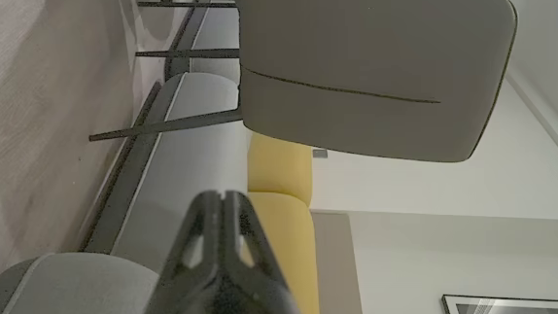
(1) How far back from the lens is the spot at (183, 40)? (Unit: m)
Solution: 2.09 metres
(2) Report the point-to-point distance between the spot at (178, 139) and the spot at (295, 194). (Unit: m)
Solution: 1.03 metres
(3) what depth is the spot at (337, 244) at
(Unit: m)
Solution: 2.68 metres
(4) Which one is closer up, the spot at (504, 286) or the spot at (178, 139)?
Solution: the spot at (178, 139)
(5) Please estimate how far the spot at (354, 224) lies from the spot at (183, 40). (Unit: m)
Solution: 1.52 metres
(6) Find the depth of the spot at (354, 224). (Unit: m)
Solution: 2.91 metres
